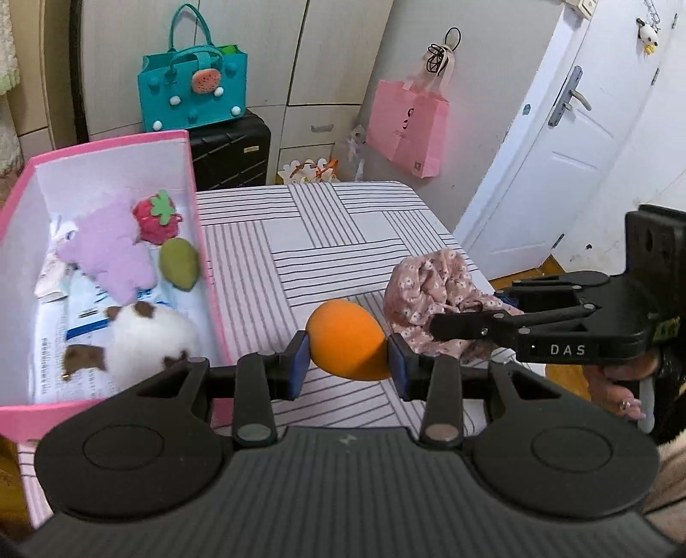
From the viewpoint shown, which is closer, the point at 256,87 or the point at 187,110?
the point at 187,110

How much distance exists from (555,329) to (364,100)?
4.171ft

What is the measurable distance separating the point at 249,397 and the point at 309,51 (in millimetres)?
1143

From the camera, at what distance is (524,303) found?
229 mm

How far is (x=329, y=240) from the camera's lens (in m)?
0.403

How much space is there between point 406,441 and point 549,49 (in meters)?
0.905

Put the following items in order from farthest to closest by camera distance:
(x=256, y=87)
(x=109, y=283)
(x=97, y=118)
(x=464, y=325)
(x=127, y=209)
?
(x=256, y=87), (x=97, y=118), (x=127, y=209), (x=109, y=283), (x=464, y=325)

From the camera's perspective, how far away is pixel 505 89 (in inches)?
27.28

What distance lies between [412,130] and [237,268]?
2.679 ft

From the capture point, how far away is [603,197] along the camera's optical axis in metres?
1.224

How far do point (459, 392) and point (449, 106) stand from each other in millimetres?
991

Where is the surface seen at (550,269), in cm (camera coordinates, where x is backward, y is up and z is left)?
(-159.2, -2.7, -119.2)

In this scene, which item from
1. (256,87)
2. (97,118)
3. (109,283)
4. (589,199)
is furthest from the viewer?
(589,199)

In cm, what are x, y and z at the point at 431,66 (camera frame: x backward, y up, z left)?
(-84.5, 62.5, -27.0)

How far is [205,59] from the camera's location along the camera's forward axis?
0.624 m

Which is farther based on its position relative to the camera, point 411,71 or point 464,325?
point 411,71

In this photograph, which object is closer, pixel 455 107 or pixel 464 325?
pixel 464 325

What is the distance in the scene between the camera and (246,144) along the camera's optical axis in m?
0.840

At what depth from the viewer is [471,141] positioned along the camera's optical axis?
83.8 cm

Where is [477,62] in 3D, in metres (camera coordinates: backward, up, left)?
(-0.736, 0.586, -0.382)

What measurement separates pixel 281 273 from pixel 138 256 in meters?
0.154

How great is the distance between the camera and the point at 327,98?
1115mm

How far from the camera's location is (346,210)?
1.495 ft
